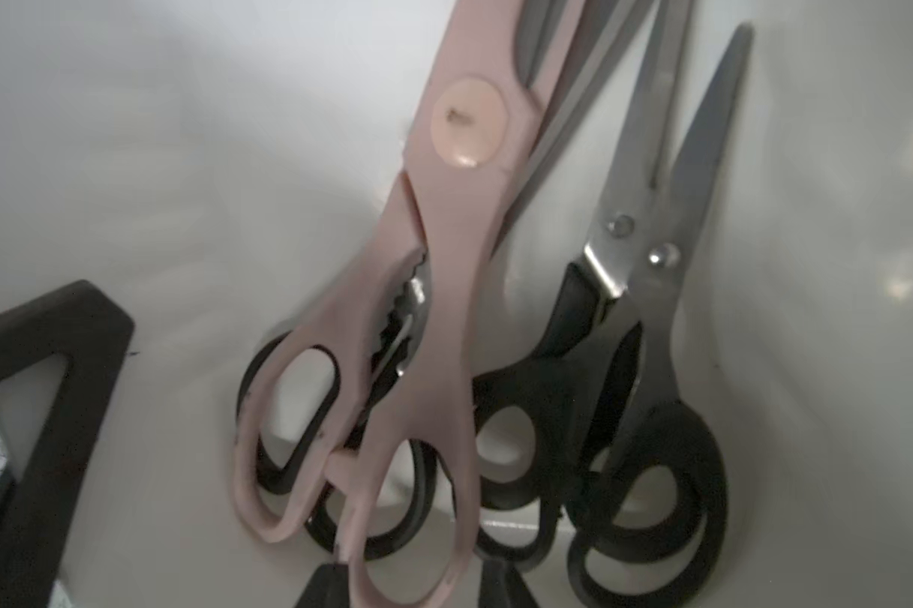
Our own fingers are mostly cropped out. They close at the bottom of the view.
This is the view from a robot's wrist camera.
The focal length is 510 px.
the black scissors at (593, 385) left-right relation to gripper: right
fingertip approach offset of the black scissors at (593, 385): 39 millimetres
